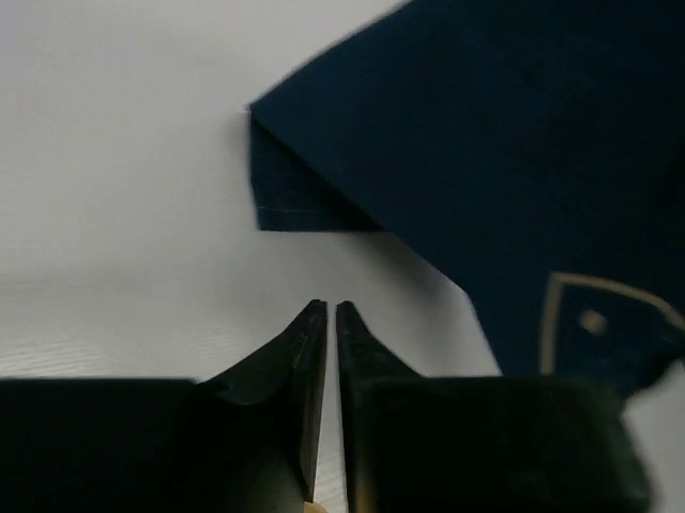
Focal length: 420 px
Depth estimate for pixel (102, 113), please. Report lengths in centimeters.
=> 28.3cm or so.
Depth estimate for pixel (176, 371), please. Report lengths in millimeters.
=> 264mm from the camera.
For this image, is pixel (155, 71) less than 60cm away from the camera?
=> Yes.
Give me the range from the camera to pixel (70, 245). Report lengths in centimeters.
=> 25.3cm.
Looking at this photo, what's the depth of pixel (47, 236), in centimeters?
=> It's 24.9cm away.
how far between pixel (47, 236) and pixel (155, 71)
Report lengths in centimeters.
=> About 14.8cm, straight-line.
